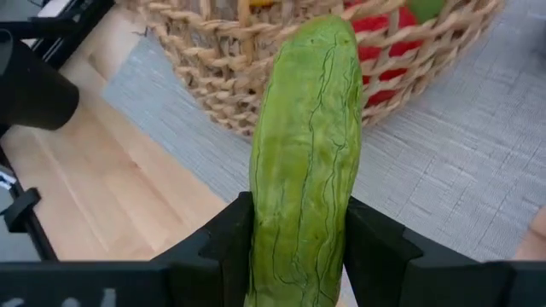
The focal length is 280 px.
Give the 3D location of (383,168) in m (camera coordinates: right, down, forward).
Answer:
(0.098, 0.011, 0.240)

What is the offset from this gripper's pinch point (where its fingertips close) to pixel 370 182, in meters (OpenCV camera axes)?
(0.076, 0.005, 0.131)

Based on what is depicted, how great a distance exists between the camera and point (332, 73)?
93 mm

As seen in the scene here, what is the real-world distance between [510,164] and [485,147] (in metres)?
0.02

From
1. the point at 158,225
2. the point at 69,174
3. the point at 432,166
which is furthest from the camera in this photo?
the point at 69,174

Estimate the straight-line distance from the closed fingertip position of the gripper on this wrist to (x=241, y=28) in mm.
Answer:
96

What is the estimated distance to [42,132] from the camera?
419 mm

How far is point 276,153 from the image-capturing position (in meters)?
0.09

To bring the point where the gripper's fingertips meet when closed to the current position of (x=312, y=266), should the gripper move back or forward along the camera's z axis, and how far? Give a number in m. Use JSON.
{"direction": "back", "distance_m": 0.021}

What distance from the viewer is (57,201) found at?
362 millimetres

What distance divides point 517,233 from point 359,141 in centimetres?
18.7

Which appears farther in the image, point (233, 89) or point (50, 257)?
point (50, 257)

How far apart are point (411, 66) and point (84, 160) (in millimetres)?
396

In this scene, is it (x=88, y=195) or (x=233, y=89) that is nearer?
(x=233, y=89)

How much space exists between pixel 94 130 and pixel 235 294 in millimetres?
393

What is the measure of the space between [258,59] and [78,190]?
328mm

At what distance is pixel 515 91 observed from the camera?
0.733 feet

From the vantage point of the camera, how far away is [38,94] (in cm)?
35.9

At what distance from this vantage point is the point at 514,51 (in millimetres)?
233

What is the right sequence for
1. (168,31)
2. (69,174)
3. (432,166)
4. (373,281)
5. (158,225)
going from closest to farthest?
(373,281) → (168,31) → (432,166) → (158,225) → (69,174)

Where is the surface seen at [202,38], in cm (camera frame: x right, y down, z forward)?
(-4.1, -7.0, 16.6)

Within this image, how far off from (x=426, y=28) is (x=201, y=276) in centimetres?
16.2

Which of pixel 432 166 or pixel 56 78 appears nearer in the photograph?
pixel 432 166

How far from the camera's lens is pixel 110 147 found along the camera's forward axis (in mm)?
360

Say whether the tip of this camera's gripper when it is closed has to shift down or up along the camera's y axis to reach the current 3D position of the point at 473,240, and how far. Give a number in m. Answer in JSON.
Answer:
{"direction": "down", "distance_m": 0.045}

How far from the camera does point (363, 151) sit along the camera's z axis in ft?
0.82

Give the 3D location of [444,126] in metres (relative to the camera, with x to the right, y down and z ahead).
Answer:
(0.148, -0.025, 0.233)
